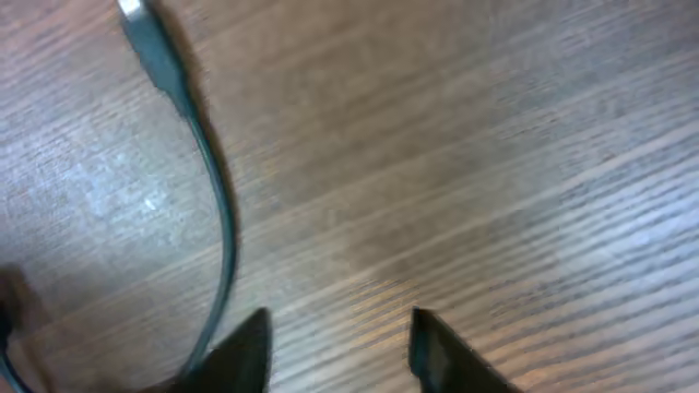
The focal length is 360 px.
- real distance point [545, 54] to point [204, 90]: 11.5cm
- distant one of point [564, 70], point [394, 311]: point [394, 311]
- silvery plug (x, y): [140, 25]
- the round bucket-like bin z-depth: not in frame
